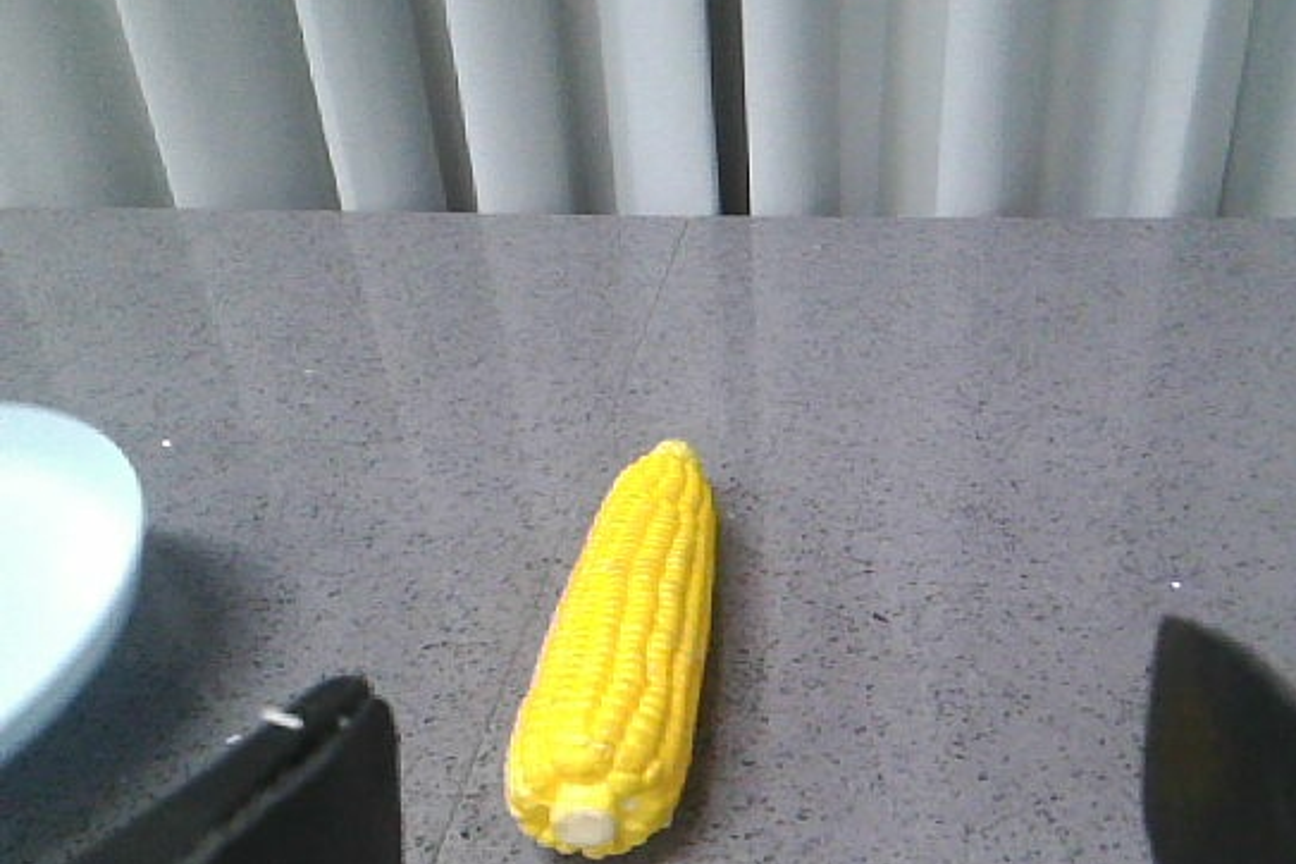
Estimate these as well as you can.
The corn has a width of 46 mm.
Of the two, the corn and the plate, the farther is the plate.
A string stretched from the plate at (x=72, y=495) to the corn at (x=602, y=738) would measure 243 mm.
